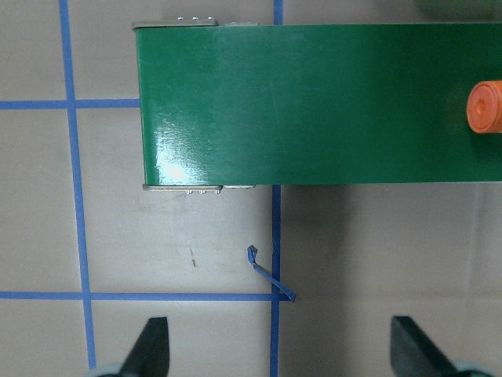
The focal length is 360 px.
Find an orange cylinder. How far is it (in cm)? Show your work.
Position in the image: (485, 97)
Opposite edges: (484, 82), (484, 132)
Size in the image = 132 - 82 = 50 px
True size ≈ 4.5 cm
Depth = focal length × true size / size in the image = 360 × 4.5 / 50 = 32.4 cm
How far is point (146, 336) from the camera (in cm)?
12.7
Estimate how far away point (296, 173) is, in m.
0.358
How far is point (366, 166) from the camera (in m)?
0.355
